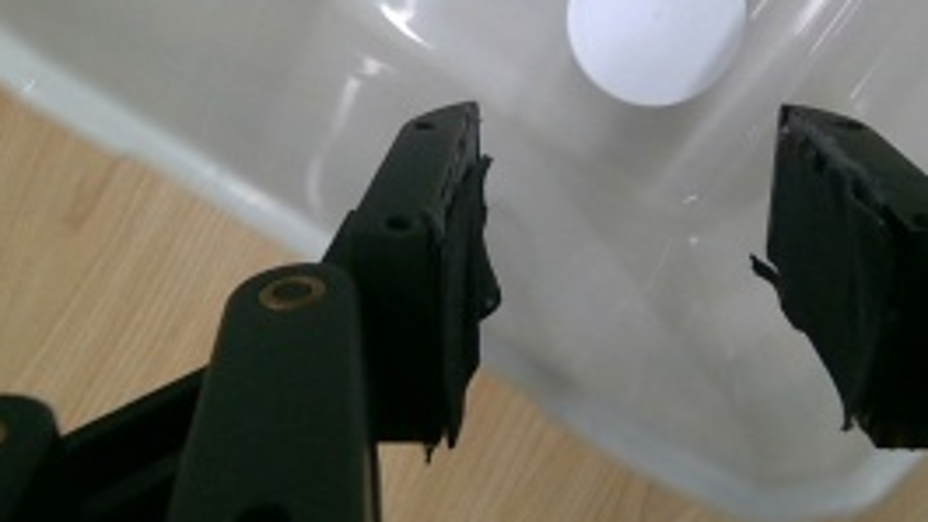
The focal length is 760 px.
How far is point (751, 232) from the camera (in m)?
0.23
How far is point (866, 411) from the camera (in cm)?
8.1
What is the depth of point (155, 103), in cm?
12.0
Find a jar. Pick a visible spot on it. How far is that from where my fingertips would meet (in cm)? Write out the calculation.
Where the fingertips would meet: pixel (618, 205), depth ≈ 11.4 cm
Jar: pixel (656, 12), depth ≈ 18.1 cm
Forward = object depth − fingertip depth = 18.1 − 11.4 = 6.7 cm
Right of the fingertips ≈ 1.5 cm
Down from the fingertips ≈ -4.1 cm
Total distance = √(forward² + right² + down²) = √(6.7² + 1.5² + (-4.1)²) = 8.0 cm
